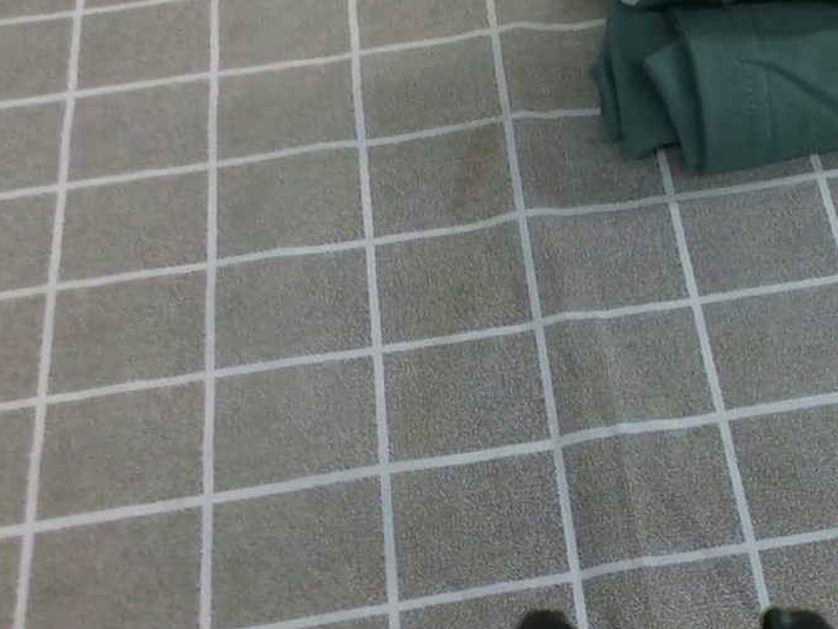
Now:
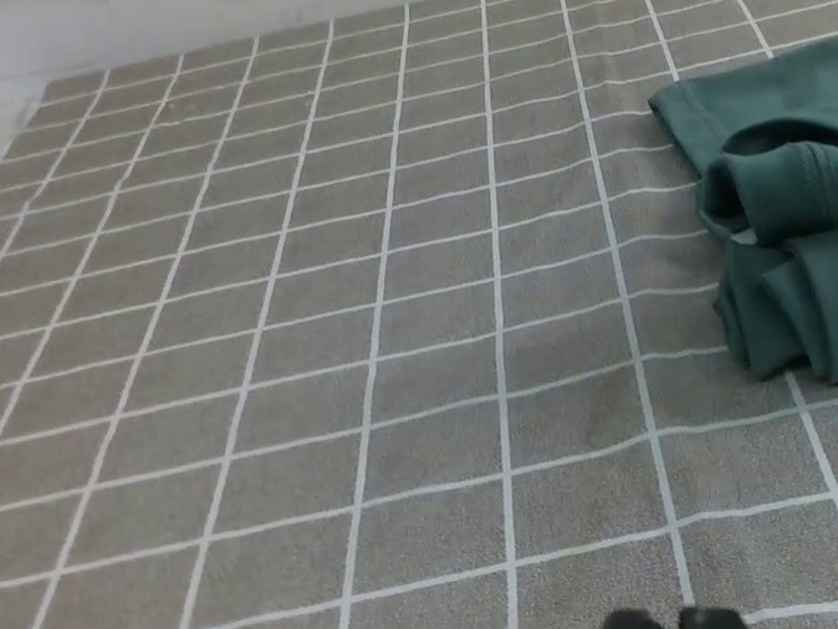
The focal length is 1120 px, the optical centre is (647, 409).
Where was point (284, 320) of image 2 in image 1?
[105, 2]
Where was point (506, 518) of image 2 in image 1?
[371, 296]
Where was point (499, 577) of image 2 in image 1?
[365, 363]
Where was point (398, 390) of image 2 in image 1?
[245, 119]
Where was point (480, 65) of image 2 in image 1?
out of view
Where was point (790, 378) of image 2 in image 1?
[662, 159]
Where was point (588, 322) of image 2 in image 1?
[454, 57]
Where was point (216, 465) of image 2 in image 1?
[51, 194]
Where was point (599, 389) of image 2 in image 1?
[467, 149]
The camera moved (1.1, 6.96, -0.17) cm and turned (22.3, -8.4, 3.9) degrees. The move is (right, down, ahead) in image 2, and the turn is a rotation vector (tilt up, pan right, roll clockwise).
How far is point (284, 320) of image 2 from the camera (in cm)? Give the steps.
Same point in image 1: (105, 2)
Lens distortion: small
Corrected for the turn = (105, 2) rotated by (-22.3, 8.4, -3.9) degrees = (310, 492)
Shift in y = 492 − 320 = 172 px
Pixels from centre = 492 − 409 = 83 px
Depth = (focal length × move down − pixels from centre × move ahead) ÷ shift = (1120 × 6.96 − 83 × (-0.17)) ÷ 172 = (7795.2 − (-14.11)) ÷ 172 = 7809.31 ÷ 172 = 45.4 cm
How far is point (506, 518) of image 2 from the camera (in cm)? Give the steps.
Same point in image 1: (371, 296)
Lens distortion: small
Corrected for the turn = (371, 296) rotated by (-22.3, 8.4, -3.9) degrees = (543, 753)
Shift in y = 753 − 518 = 235 px
Pixels from centre = 753 − 409 = 344 px
Depth = (focal length × move down − pixels from centre × move ahead) ÷ shift = (1120 × 6.96 − 344 × (-0.17)) ÷ 235 = (7795.2 − (-58.48)) ÷ 235 = 7853.68 ÷ 235 = 33.4 cm
